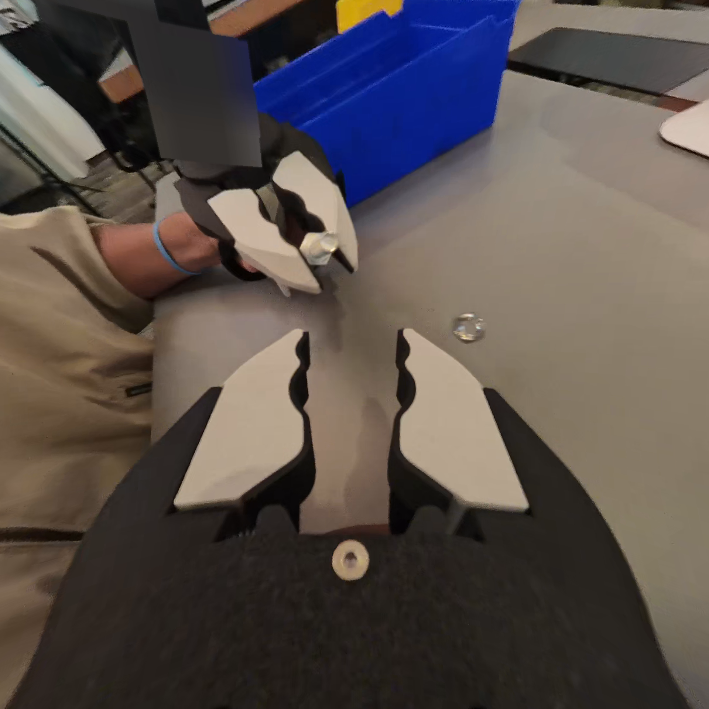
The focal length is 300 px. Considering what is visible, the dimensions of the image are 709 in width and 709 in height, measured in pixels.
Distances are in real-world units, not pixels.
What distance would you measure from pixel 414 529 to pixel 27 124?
17.521 ft

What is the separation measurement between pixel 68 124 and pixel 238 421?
17.879 feet

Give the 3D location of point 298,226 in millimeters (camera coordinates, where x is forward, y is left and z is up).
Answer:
(225, 42, 97)

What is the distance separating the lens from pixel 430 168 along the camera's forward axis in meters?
0.357

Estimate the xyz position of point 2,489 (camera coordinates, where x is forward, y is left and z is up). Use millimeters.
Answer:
(199, 235, -90)

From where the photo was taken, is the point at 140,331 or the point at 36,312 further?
the point at 140,331

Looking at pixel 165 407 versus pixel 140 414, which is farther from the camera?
pixel 140 414

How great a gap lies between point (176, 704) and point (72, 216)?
0.460 m

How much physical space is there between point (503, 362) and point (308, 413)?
0.490ft

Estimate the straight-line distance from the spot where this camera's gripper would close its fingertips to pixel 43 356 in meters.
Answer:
0.289

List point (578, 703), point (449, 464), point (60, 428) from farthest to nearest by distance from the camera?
1. point (60, 428)
2. point (449, 464)
3. point (578, 703)

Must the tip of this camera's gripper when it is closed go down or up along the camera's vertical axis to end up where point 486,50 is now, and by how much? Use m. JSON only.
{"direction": "up", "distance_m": 0.291}

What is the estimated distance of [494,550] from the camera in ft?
0.166

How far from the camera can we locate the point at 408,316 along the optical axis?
0.836 feet

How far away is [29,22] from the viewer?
170.2cm

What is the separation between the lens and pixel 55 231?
318mm

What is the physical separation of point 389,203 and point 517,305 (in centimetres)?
19.9

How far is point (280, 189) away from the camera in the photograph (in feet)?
0.599

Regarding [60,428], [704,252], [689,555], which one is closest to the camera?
[689,555]

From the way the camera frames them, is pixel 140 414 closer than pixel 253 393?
No

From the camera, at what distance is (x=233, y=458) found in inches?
2.76

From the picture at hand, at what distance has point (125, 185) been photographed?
9.944 ft

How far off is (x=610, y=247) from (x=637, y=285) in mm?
41

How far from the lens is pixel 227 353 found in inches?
11.63

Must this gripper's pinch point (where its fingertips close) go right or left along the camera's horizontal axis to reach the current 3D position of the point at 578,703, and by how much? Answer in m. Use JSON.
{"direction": "right", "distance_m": 0.028}

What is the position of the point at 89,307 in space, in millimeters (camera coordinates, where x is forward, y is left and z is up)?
(307, 274, 48)

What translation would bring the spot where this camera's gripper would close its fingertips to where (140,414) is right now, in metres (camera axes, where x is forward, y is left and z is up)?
(0.162, 0.219, -0.071)
